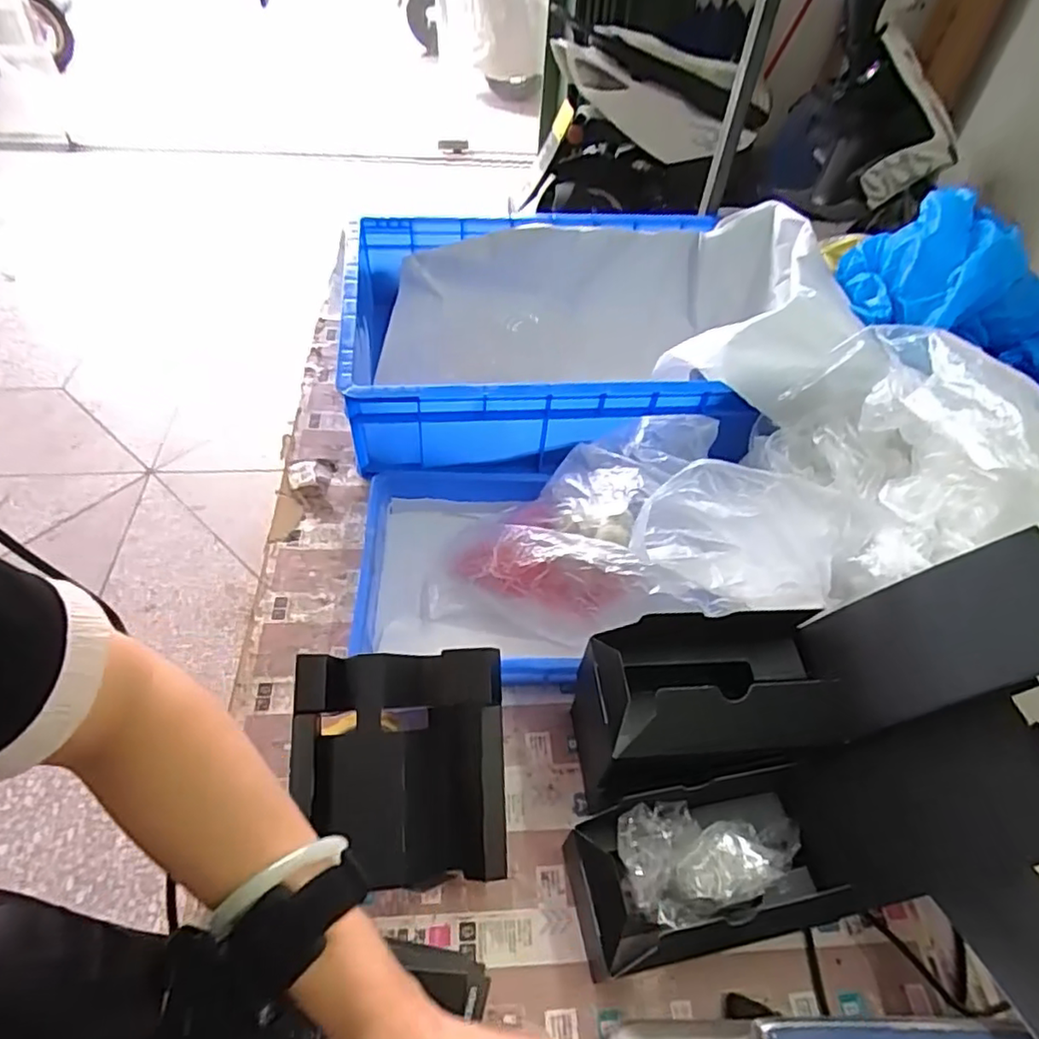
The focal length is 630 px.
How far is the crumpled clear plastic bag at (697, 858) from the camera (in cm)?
45.5
